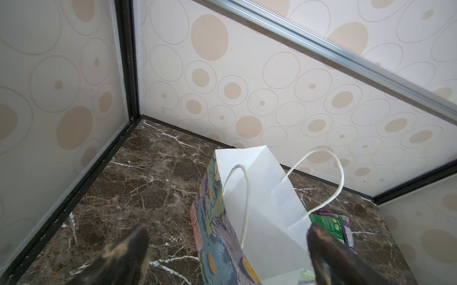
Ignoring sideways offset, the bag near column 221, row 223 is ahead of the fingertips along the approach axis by 10 centimetres.
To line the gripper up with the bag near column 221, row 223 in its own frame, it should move 1 centimetre left and 12 centimetres down.
